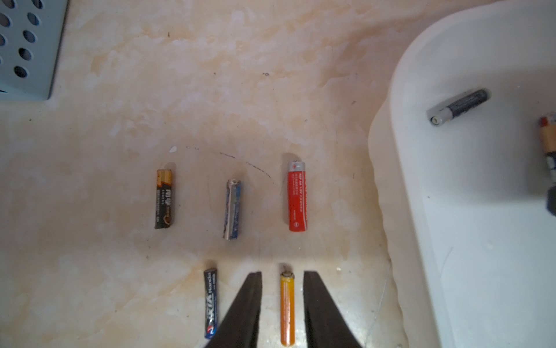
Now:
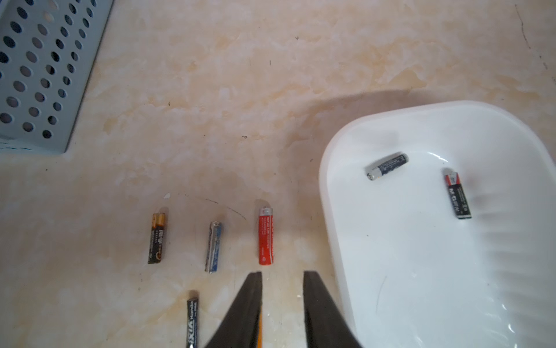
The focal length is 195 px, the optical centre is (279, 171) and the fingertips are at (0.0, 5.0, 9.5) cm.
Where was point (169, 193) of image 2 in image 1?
[175, 146]
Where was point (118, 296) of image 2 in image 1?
[124, 265]
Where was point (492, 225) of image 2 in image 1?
out of view
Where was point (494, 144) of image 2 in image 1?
out of view
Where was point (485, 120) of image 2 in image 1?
out of view
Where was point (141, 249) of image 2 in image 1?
[146, 211]
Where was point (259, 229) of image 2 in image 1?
[289, 188]
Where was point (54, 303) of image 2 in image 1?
[55, 272]
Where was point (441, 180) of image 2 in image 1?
[534, 125]
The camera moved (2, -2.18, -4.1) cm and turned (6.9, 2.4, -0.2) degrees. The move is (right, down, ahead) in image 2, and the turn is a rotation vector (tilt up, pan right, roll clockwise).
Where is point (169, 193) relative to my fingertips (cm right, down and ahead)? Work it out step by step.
In image 1: (175, 146)
Lens distortion: small, but non-square pixels can throw off triangulation
Estimated depth ≈ 20.4 cm
Right of the camera ≈ -11.6 cm
Down from the camera ≈ 2.1 cm
From the fingertips = (right, down, depth) - fingertips = (-11.6, 2.1, 20.4) - (0.0, 5.0, 9.5) = (-11.6, -2.9, 10.9) cm
Is that point where the fingertips would close? no
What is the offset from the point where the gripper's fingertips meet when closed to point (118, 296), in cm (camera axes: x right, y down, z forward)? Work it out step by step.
In image 1: (124, 265)
Lens distortion: small
With the camera's turn undone = (124, 265) rotated by (-6.9, -2.4, 0.2) degrees = (98, 300)
Parallax in x = 98 - 118 = -20 px
Pixels from centre = 98 - 279 = -181 px
Depth = (focal length × move right - pixels from centre × move ahead) / parallax = (195 × 2 - (-181) × (-4.1)) / (-20) = (390 - 742.1) / (-20) = -352.1 / (-20) = 17.6 cm
Right of the camera ≈ -14.6 cm
Down from the camera ≈ 10.6 cm
From the fingertips = (right, down, depth) - fingertips = (-14.6, 10.6, 17.6) - (0.0, 5.0, 9.5) = (-14.6, 5.6, 8.1) cm
Is that point where the fingertips would close? no
